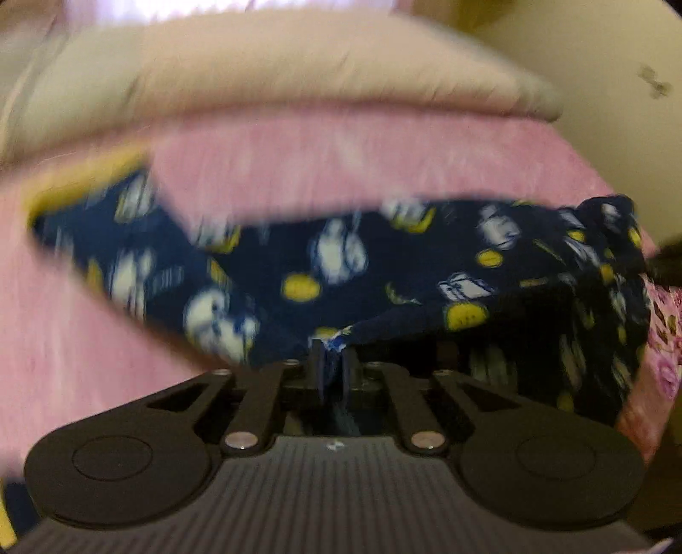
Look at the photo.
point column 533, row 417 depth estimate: 63mm
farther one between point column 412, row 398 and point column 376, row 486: Point column 412, row 398
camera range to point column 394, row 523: 41mm
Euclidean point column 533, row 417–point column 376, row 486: 43mm
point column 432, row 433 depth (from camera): 63mm
